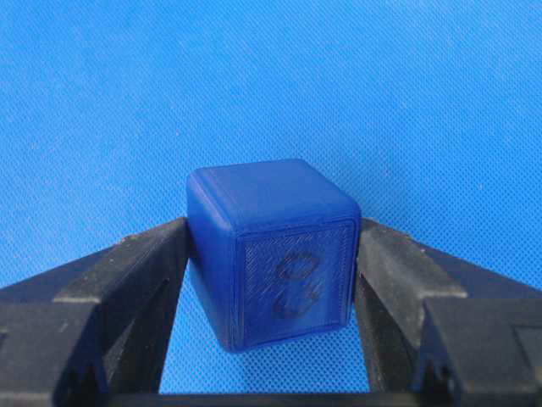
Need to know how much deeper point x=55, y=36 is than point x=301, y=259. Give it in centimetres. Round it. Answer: 8 cm
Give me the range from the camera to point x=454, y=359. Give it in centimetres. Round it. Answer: 8 cm
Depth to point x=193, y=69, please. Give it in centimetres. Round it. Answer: 21 cm
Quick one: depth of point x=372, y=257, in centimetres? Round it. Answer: 13 cm
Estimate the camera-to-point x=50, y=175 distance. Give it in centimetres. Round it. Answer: 20 cm
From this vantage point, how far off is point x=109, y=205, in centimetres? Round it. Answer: 20 cm
